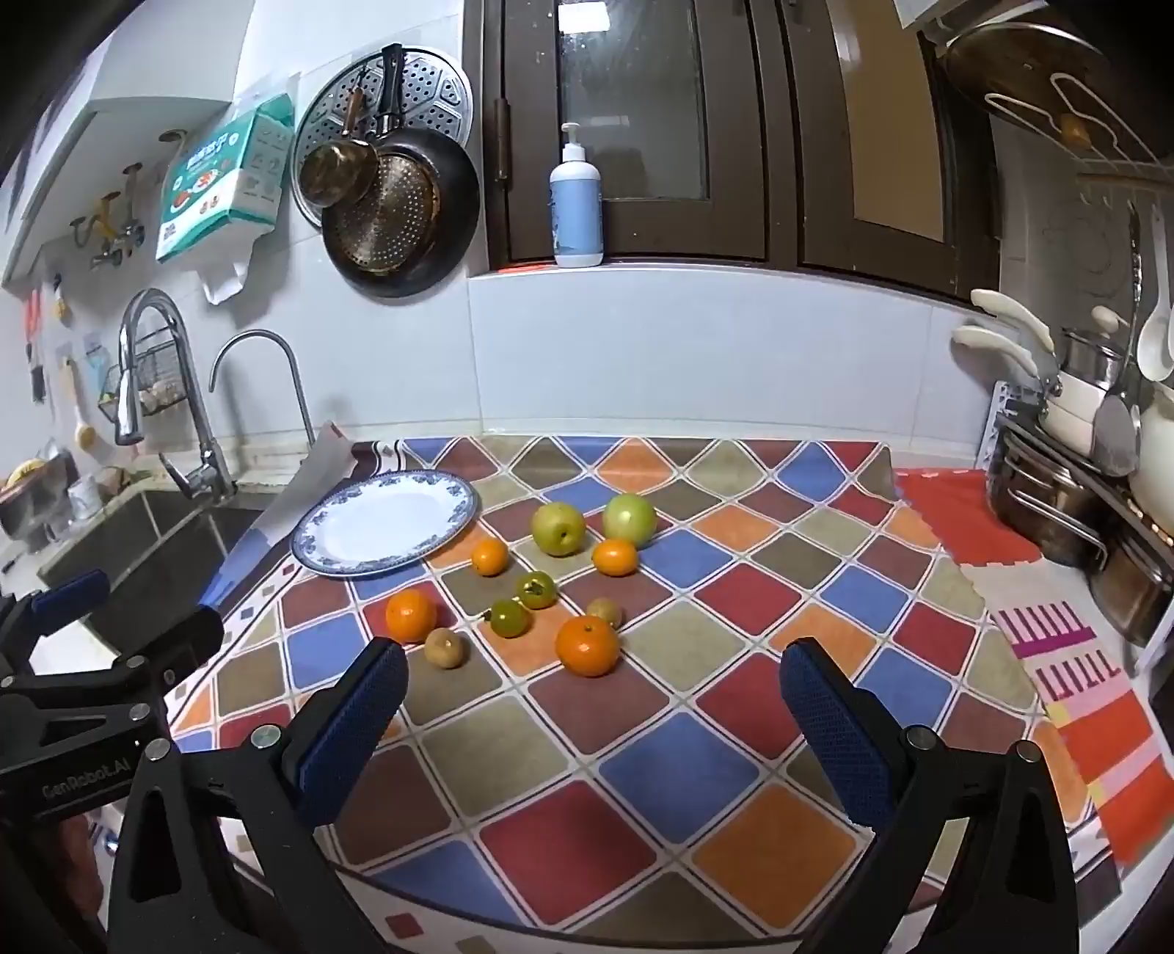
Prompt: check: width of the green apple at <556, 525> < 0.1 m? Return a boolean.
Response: True

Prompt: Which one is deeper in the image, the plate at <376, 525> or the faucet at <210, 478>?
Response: Of the faucet at <210, 478> and the plate at <376, 525>, the one sitting further away is the faucet.

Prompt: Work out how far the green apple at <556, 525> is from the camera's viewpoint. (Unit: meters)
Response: The green apple at <556, 525> sits 0.390 m from the camera.

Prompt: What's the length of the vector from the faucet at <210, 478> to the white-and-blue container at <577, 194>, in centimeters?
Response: The 3D distance between the faucet at <210, 478> and the white-and-blue container at <577, 194> comes to 70.5 cm.

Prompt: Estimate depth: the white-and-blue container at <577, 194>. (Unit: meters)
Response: Looking through the camera, the white-and-blue container at <577, 194> is about 0.427 m away.

